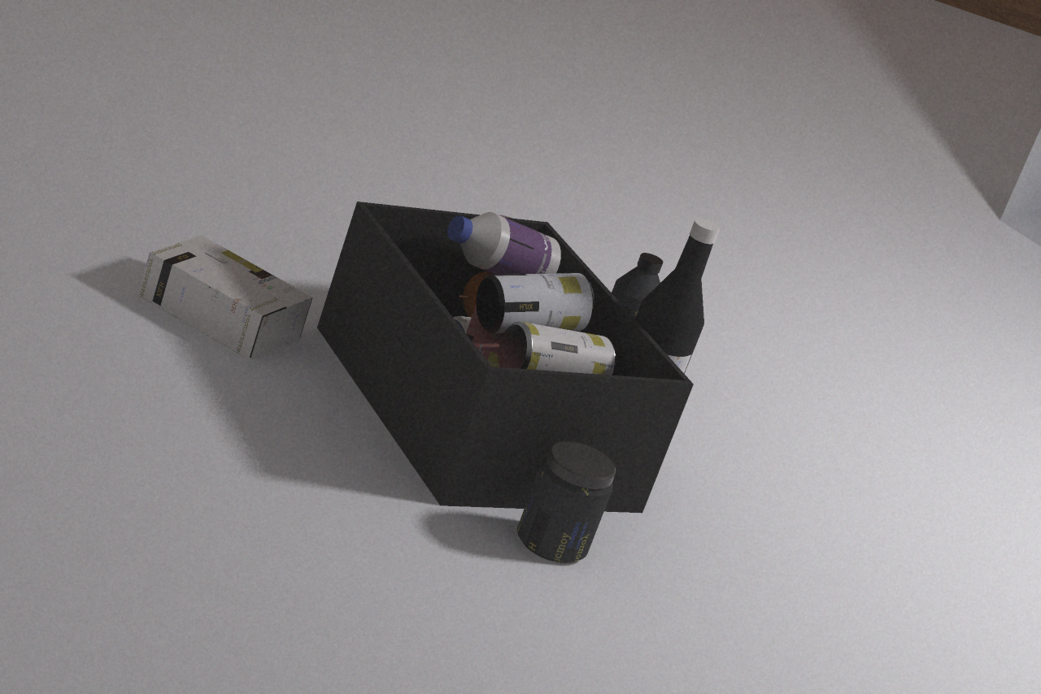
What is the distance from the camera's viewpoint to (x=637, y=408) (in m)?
2.575

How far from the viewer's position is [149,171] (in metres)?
3.067

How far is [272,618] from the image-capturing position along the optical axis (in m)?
2.233

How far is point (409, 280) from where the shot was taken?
262.2 centimetres

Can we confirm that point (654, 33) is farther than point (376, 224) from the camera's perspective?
Yes

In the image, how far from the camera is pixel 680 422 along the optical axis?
2.904 meters

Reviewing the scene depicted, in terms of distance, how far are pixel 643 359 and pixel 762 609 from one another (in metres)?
0.318

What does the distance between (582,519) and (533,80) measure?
1543mm

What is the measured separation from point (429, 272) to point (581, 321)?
237mm

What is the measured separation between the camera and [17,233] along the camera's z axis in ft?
9.135

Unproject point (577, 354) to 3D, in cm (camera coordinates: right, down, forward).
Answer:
(6.3, 0.9, 263.8)

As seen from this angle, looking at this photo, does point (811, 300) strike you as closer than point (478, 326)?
No

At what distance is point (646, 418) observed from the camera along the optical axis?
2.588 meters

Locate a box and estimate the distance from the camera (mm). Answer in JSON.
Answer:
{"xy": [224, 297], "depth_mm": 2682}

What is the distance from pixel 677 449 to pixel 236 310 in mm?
558

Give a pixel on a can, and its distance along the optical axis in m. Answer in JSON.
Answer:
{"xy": [555, 350], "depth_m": 2.623}

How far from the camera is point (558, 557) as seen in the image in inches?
98.05

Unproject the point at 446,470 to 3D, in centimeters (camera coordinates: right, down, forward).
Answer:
(-7.8, 13.2, 252.1)

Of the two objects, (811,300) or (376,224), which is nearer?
(376,224)
